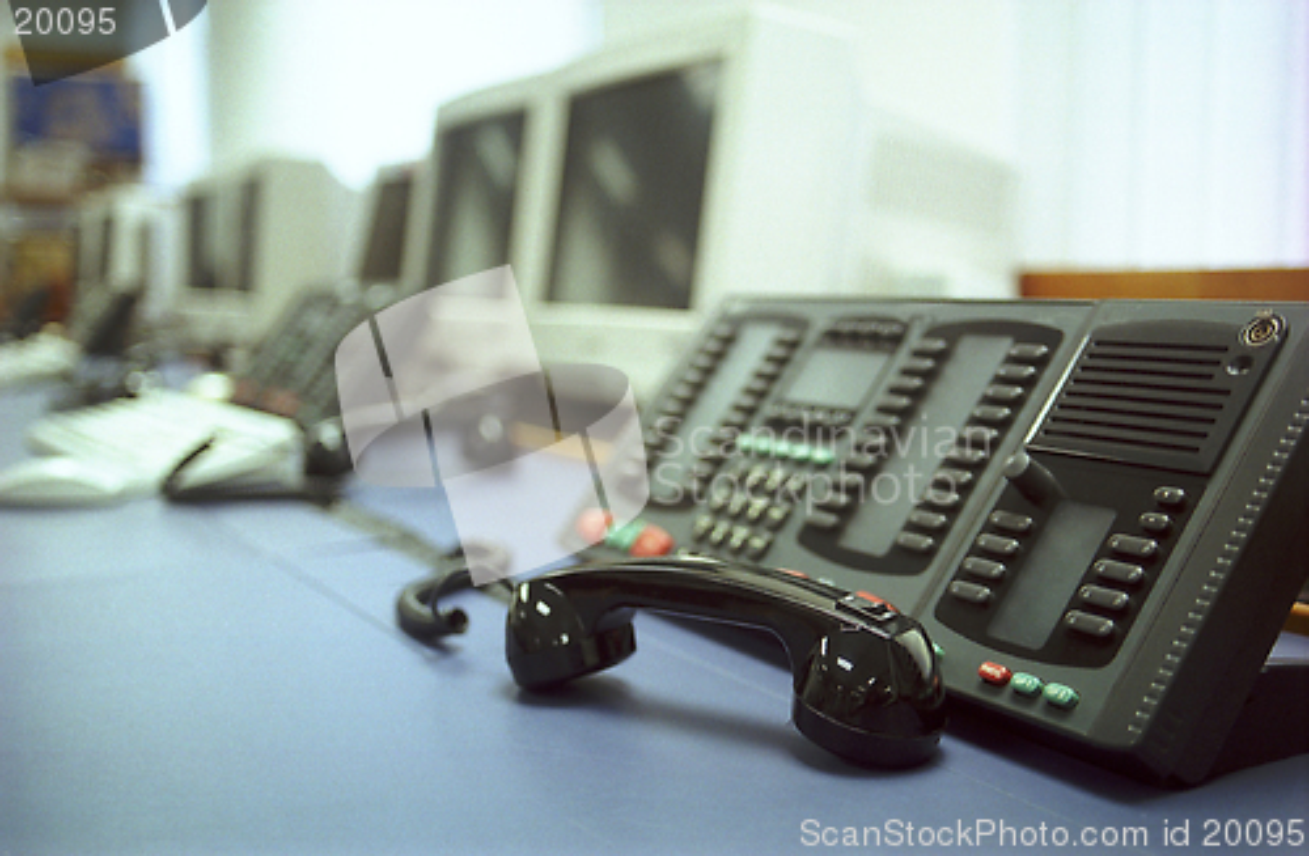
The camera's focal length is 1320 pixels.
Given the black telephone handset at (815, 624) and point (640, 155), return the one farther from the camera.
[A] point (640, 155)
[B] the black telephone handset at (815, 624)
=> A
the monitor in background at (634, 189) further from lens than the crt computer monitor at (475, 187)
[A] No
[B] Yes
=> A
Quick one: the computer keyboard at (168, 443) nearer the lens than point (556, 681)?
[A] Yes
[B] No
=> B
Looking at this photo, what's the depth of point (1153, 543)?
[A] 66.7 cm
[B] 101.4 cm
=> A
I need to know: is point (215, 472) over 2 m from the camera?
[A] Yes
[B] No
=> B
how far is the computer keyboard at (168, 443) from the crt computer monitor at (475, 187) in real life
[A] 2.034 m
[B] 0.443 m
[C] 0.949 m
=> B
